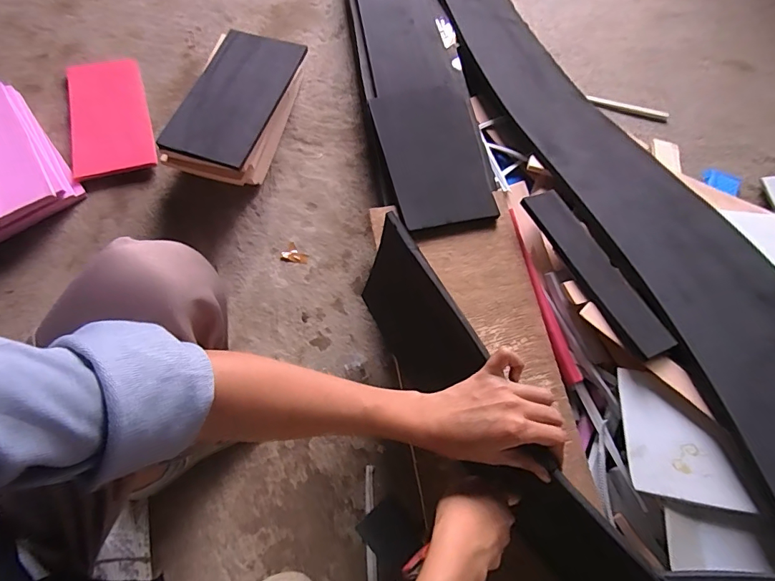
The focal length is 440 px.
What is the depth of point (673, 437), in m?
0.557
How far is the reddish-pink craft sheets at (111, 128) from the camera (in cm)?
85.1
